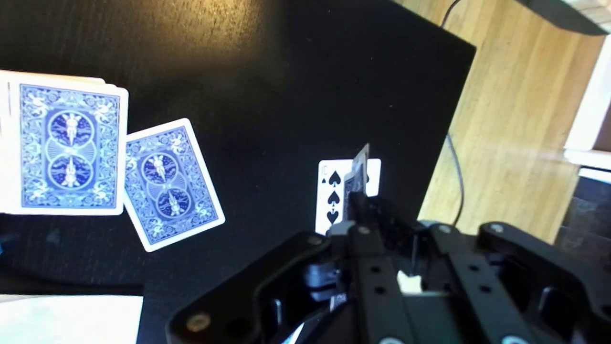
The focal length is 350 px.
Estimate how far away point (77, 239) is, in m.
0.251
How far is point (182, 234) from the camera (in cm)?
27.7
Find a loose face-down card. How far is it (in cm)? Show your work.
Pixel: (172, 186)
Edge pixels: (145, 129), (184, 238)
Apparent size = √((184 - 145)² + (238 - 129)²) = 116 px
Actual size ≈ 8.9 cm
Distance = focal length · actual size / apparent size = 350 · 8.9 / 116 = 26.9 cm
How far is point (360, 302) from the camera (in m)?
0.084
